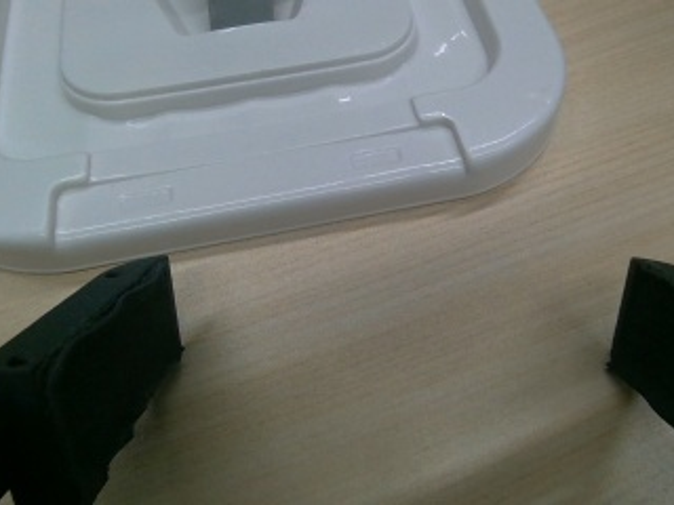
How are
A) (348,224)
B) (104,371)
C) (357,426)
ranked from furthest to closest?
(348,224) → (357,426) → (104,371)

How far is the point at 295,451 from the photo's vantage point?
0.295 ft

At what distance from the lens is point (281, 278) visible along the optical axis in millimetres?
106

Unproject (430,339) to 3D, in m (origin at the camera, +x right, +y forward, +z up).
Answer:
(0.020, 0.099, -0.019)

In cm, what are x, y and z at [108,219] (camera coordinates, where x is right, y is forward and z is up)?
(-5.1, 10.3, 0.7)

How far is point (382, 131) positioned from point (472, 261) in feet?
0.126

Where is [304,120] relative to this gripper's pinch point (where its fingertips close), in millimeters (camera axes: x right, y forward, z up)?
(-22, 3, 41)

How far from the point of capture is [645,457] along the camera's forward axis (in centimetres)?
8.7

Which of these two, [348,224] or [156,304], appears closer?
[156,304]

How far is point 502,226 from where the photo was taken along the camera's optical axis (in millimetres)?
110

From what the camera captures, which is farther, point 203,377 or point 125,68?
point 125,68

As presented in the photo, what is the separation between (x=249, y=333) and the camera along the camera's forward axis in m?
0.101

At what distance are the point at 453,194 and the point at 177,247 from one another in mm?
67

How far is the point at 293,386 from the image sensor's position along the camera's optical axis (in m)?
0.095

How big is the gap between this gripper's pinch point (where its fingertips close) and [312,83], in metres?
0.057

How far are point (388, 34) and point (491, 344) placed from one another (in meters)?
0.085

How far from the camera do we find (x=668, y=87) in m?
0.128

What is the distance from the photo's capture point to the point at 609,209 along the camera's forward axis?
11.1 cm

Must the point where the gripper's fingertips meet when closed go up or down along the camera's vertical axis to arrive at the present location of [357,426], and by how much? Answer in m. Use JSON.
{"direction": "down", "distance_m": 0.027}

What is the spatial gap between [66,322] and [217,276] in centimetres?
4.2

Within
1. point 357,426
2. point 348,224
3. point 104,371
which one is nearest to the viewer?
point 104,371

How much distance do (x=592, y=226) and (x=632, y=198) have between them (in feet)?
0.048

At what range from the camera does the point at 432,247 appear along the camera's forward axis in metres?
0.108

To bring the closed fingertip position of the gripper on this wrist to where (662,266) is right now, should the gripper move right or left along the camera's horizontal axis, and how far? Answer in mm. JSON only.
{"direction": "right", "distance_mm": 39}

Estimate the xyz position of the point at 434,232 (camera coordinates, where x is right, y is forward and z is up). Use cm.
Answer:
(2.4, 11.0, 0.5)

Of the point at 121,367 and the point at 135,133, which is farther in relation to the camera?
the point at 135,133
